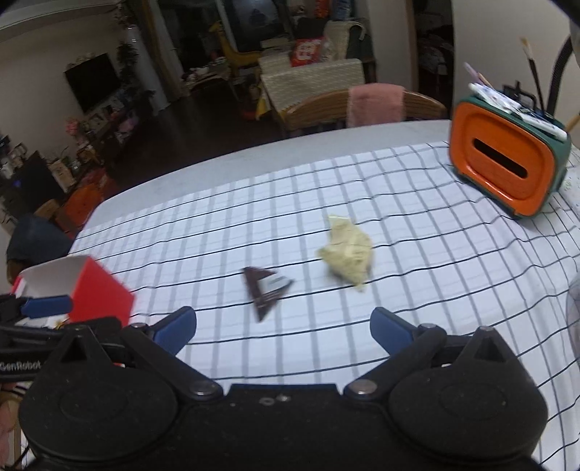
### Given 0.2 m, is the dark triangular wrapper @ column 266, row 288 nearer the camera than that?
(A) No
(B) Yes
A

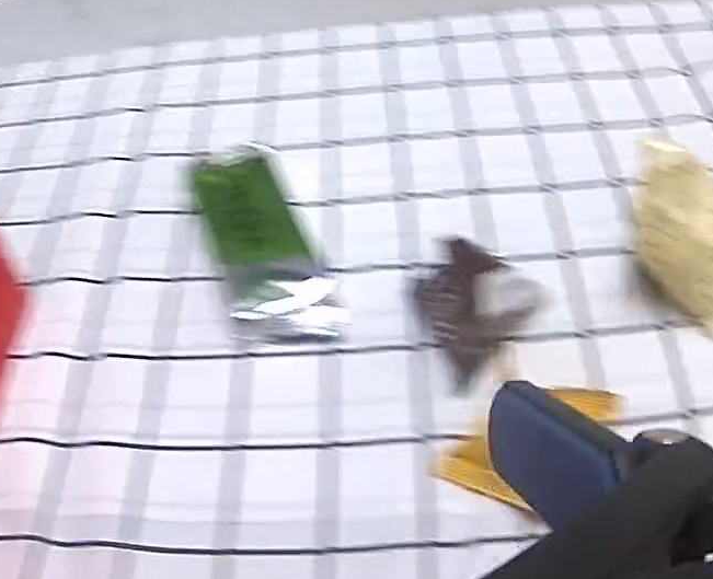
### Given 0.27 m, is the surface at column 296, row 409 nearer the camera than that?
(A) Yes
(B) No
B

